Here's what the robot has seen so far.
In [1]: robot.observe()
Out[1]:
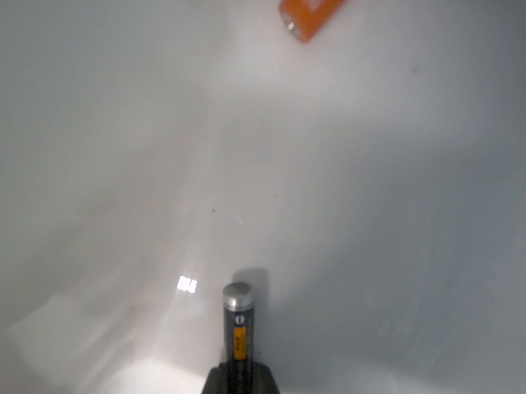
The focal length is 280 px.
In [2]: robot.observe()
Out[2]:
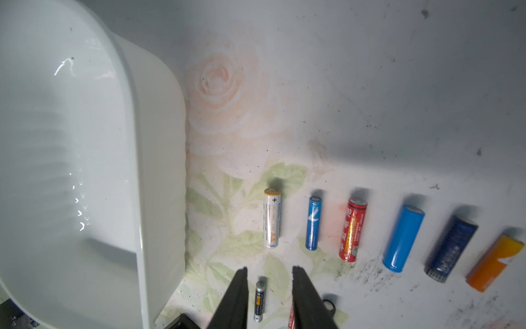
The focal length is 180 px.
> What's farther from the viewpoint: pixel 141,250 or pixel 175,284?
pixel 175,284
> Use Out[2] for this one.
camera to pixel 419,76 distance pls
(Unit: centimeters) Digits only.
12.2
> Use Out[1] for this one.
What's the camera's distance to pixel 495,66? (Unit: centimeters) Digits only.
7.1
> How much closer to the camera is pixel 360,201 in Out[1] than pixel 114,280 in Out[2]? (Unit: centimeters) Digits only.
13.1
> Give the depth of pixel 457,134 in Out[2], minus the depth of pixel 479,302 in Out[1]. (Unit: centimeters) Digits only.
4.2
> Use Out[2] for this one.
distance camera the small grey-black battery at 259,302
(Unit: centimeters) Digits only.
18.7
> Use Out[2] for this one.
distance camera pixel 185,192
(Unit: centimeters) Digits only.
17.3
